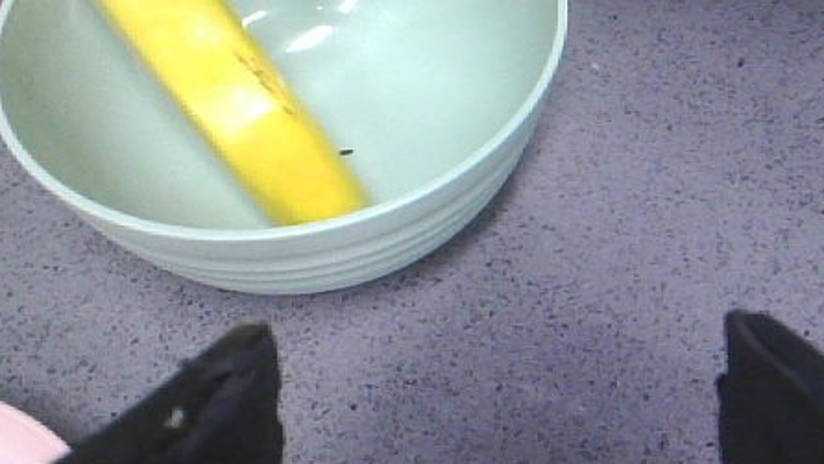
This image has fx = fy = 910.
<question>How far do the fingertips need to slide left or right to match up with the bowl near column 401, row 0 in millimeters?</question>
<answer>left 37</answer>
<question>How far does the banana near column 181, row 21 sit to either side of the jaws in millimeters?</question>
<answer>left 101</answer>
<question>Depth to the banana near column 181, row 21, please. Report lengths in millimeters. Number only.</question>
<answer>304</answer>
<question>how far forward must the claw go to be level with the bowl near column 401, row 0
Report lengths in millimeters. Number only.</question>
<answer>311</answer>
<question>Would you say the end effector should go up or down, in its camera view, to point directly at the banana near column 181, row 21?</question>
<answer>up</answer>
